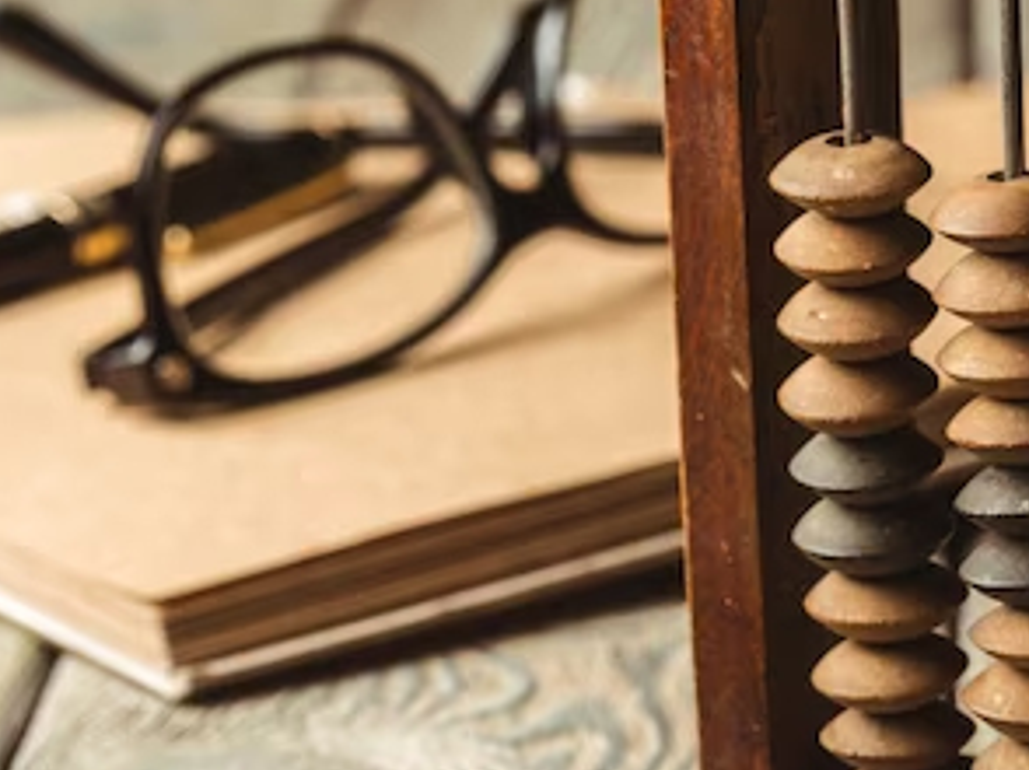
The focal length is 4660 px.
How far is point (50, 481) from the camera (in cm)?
68.0
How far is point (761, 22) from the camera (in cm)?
55.9
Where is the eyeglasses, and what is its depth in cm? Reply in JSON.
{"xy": [369, 190], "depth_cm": 78.2}
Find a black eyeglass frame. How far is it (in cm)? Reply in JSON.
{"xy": [449, 127], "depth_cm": 73.2}
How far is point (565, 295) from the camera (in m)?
0.737
